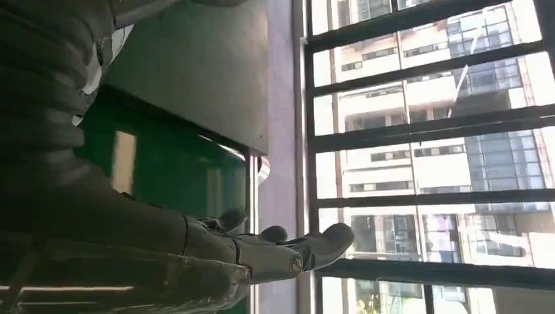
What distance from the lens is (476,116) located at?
7.190 feet

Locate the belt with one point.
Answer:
(163, 164)

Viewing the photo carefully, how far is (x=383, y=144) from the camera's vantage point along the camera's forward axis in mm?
2458

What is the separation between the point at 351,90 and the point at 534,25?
141.5 cm

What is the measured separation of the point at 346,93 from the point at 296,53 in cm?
60.9

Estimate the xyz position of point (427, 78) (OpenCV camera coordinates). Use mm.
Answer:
(1291, -690, 2420)

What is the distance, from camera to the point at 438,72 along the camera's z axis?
2.393m

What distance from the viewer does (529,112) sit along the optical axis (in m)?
2.049

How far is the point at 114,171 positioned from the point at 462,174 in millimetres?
2454

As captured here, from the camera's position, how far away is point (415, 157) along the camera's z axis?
2.343 m

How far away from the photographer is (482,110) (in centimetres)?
219.4

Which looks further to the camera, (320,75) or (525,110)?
(320,75)

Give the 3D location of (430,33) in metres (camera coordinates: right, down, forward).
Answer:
(1.351, -1.110, 2.484)

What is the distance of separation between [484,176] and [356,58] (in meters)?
1.505

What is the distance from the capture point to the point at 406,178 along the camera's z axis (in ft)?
7.680

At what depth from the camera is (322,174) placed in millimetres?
2633
